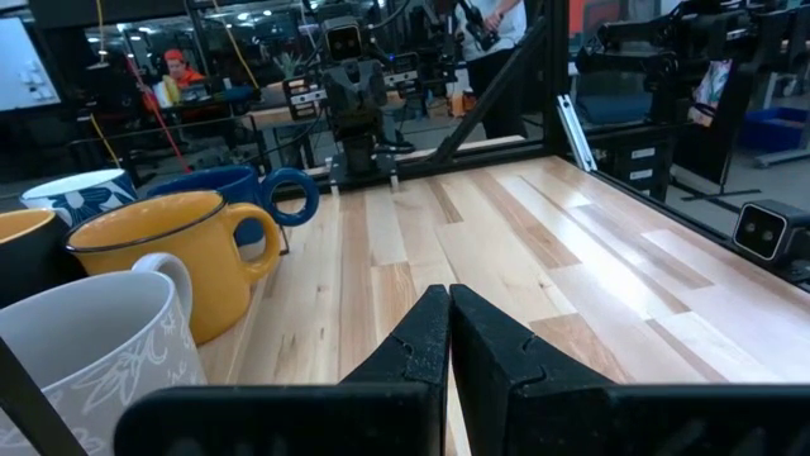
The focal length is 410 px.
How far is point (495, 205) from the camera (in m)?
0.609
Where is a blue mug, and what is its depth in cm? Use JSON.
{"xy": [241, 179], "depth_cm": 42.2}
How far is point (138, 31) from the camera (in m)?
3.824
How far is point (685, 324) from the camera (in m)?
0.336
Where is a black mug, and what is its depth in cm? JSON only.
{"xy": [38, 266], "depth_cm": 26.6}
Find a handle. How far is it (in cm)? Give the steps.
Position in the image: (149, 260)
Opposite edges: (146, 255), (192, 299)
Span in pixels = √((192 - 146)² + (299 - 255)²) = 64 px
Physical span ≈ 4.3 cm
Depth = focal length · physical span / span in pixels = 410 · 4.3 / 64 = 27.5 cm
